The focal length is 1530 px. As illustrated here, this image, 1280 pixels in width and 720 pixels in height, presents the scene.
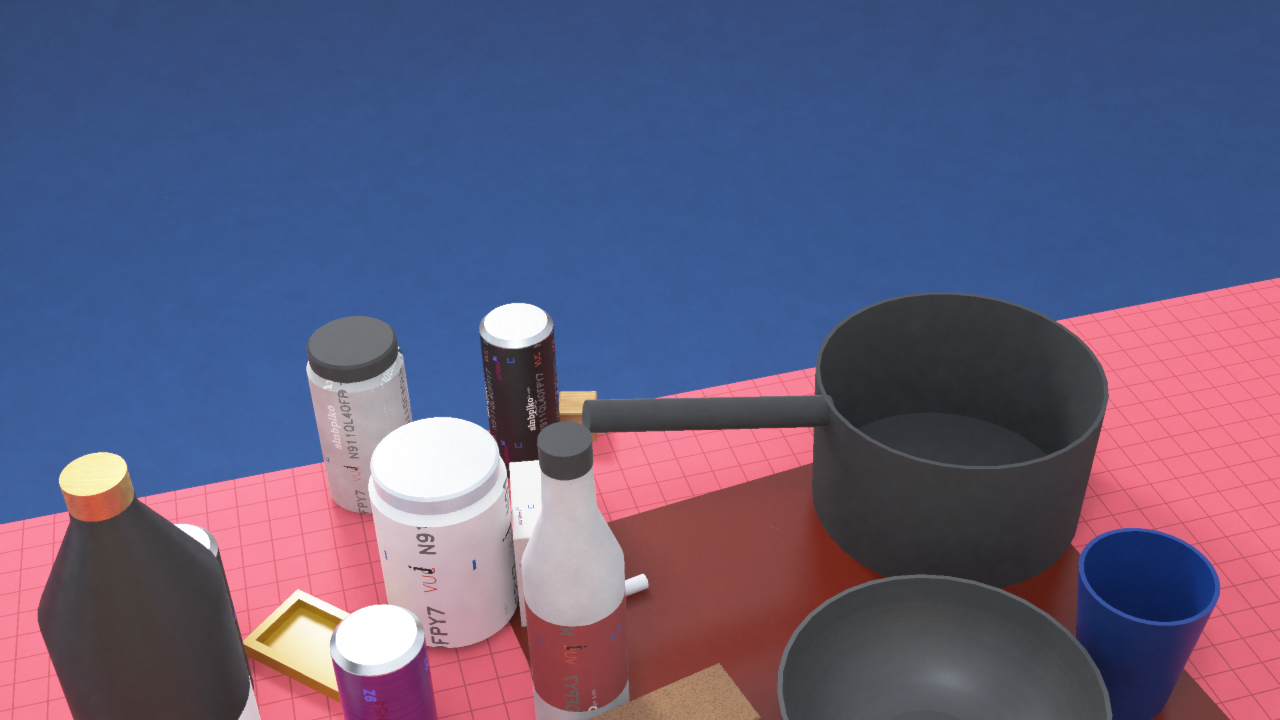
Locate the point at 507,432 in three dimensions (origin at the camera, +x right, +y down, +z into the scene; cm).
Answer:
(-9.7, 5.3, 112.4)

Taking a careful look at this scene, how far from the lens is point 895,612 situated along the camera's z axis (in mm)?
982

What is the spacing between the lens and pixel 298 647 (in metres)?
1.025

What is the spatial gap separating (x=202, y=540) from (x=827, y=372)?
0.456 m

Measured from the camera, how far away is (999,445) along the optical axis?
3.840ft

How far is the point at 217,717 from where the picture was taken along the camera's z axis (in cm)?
76.6

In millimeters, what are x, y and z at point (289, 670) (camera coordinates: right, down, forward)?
(-230, 204, 1003)

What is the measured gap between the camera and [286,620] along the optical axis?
3.427 ft

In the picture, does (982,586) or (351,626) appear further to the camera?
(982,586)

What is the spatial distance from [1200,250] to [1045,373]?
1869 millimetres

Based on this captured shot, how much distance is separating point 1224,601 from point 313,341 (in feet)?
2.142

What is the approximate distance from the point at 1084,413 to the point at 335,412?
0.532m

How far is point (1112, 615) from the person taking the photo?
90.2 centimetres

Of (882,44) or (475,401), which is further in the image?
(882,44)

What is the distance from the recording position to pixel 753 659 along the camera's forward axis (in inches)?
39.76

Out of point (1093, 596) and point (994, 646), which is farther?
point (994, 646)

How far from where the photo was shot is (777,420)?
1.031 meters
